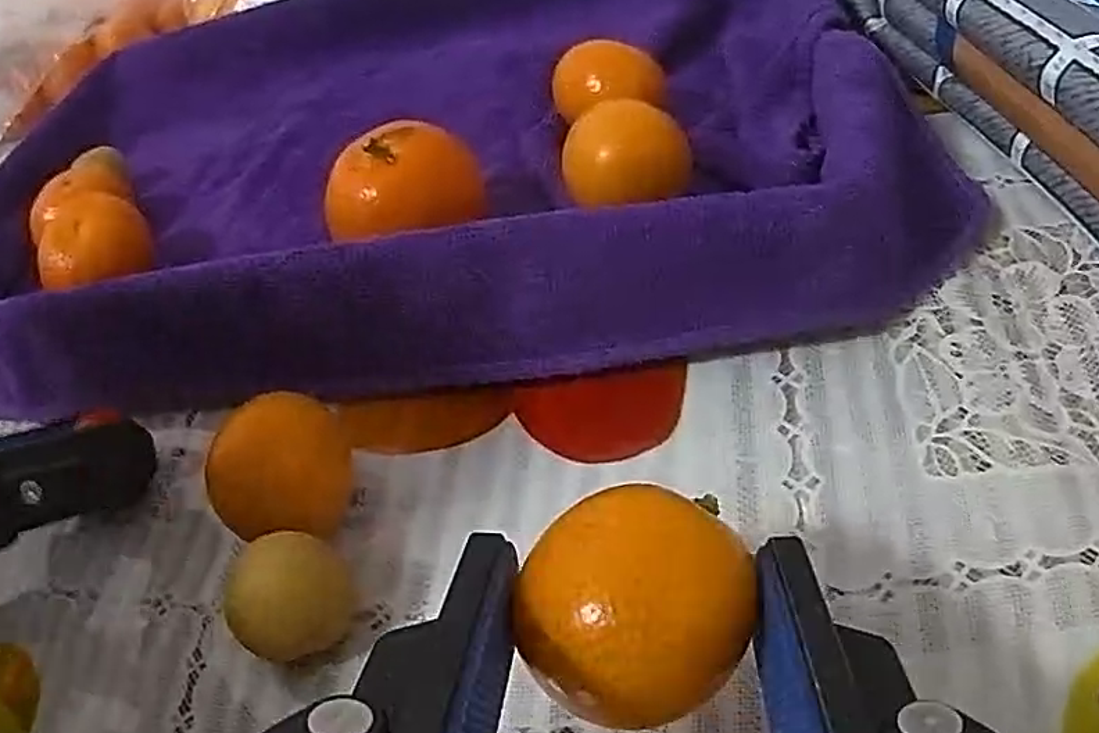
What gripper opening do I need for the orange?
Approximately 1.2 in
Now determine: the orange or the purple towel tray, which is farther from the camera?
The purple towel tray
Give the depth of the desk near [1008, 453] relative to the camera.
Approximately 6.1 in
